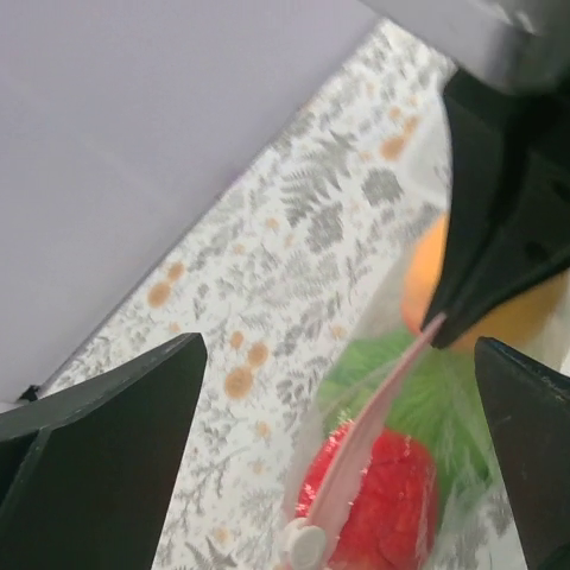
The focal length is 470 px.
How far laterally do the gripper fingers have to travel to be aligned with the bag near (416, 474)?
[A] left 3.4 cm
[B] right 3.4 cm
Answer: B
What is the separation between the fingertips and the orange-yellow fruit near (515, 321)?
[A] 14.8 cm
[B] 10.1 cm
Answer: B
